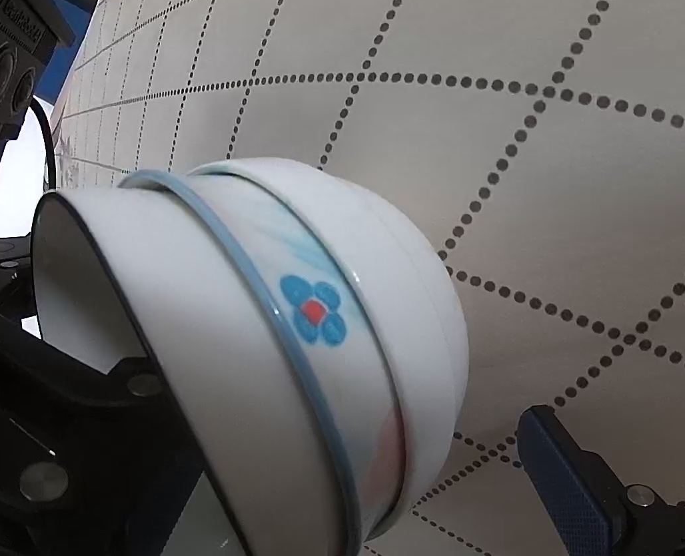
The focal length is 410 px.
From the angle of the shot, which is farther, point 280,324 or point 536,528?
point 536,528

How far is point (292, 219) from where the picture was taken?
75 millimetres

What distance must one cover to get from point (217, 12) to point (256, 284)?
0.592 ft

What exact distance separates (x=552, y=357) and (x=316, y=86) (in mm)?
121

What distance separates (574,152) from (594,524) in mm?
87

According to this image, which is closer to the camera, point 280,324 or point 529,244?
point 280,324

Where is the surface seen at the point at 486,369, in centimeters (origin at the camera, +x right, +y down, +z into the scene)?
(4.5, 2.9, 12.1)

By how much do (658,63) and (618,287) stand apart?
58 mm

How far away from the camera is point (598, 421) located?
0.098 meters

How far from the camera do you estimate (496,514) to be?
130 millimetres

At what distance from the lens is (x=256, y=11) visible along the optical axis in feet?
0.496

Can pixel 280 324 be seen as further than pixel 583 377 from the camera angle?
No

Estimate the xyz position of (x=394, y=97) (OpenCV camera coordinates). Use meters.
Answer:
(0.016, -0.057, 0.119)

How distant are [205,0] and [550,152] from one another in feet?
0.625

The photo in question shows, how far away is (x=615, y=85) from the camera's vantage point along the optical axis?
2.95 inches

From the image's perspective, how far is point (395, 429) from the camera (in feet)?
0.233

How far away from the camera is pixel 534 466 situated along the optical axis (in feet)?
0.311

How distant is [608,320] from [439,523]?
0.388 feet

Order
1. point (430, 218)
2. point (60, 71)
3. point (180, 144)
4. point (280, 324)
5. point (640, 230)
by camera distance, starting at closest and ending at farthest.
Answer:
point (280, 324), point (640, 230), point (430, 218), point (180, 144), point (60, 71)

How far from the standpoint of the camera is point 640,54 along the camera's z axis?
0.222 feet

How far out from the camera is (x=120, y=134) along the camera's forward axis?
0.290 m

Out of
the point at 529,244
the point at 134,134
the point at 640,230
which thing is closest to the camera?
the point at 640,230

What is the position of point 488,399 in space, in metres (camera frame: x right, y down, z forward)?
(0.047, 0.039, 0.123)
